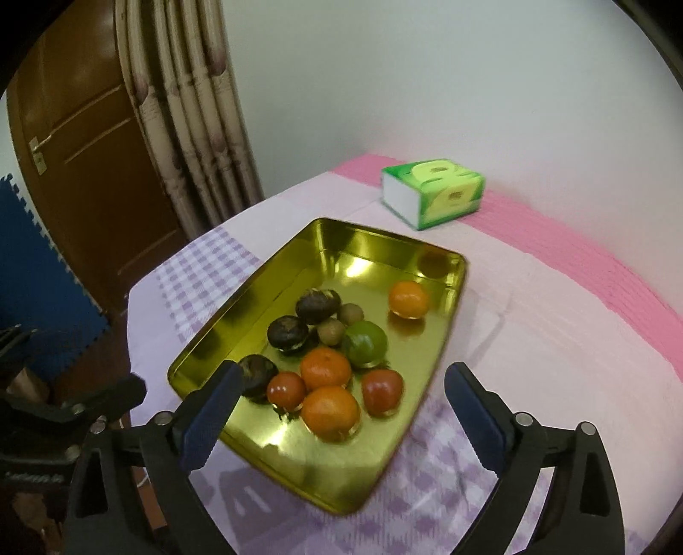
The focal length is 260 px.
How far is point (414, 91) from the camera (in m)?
0.399
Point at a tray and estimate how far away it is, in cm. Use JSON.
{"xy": [273, 265], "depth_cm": 25.8}
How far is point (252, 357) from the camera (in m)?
0.207
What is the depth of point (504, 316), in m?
0.235
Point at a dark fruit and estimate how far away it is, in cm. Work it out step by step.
Pixel: (318, 304)
Opposite edges: (298, 316), (337, 293)
Apparent size = √((337 − 298)² + (316 − 293)²) = 45 px
Real size ≈ 4.0 cm
Distance = focal length × real size / apparent size = 260 × 4.0 / 45 = 23.1 cm
